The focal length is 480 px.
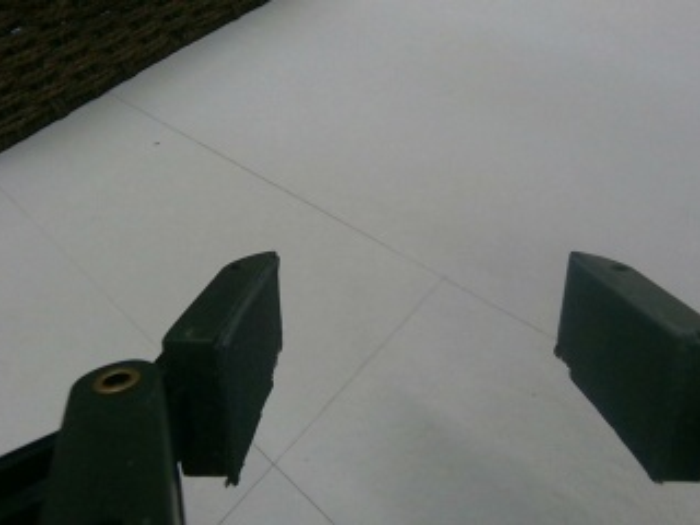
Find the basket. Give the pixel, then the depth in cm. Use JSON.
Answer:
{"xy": [14, 75], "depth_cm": 29.8}

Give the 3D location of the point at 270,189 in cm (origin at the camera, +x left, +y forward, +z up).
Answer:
(4.0, 24.2, 3.7)

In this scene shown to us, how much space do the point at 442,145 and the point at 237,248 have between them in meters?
0.114

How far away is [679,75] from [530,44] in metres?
0.086

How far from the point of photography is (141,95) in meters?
0.327

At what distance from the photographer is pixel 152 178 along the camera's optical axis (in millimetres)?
266

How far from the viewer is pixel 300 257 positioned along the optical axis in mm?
209

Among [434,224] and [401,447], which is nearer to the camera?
[401,447]

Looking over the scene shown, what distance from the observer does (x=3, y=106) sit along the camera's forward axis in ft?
0.984

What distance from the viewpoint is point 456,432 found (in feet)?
0.491

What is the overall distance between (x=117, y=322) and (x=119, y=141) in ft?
0.460

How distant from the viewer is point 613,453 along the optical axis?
5.36 inches

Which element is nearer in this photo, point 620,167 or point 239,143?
point 620,167

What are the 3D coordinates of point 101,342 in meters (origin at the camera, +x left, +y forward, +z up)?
(0.101, 0.200, -0.033)

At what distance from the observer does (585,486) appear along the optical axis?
5.21 inches

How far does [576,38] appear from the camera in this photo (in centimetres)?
28.5

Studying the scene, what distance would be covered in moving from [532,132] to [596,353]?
6.94 inches

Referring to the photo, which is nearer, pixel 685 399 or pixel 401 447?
pixel 685 399
